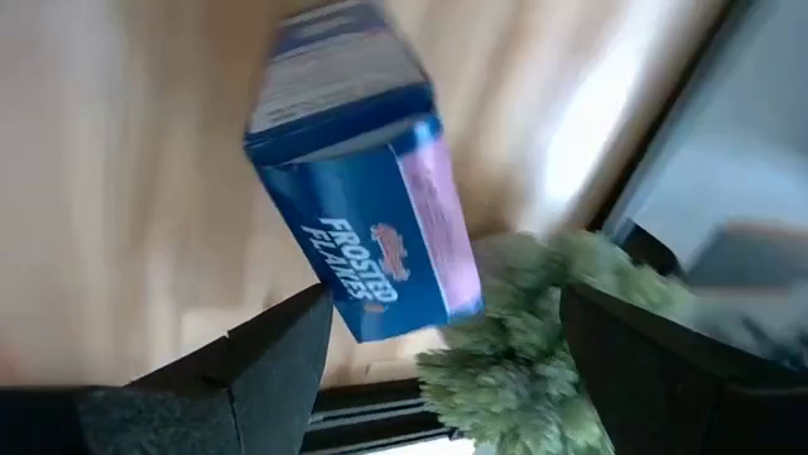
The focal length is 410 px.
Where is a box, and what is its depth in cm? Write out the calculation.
Position in the image: (349, 156)
Endpoints: (271, 195), (445, 148)
Apparent span = sqrt((445 - 271)^2 + (195 - 148)^2) = 180 px
Actual span: about 3.8 cm
Depth = focal length * actual span / apparent span = 410 * 3.8 / 180 = 8.7 cm
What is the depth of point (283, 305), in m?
0.090
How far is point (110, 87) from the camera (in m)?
0.167
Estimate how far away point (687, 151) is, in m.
0.295
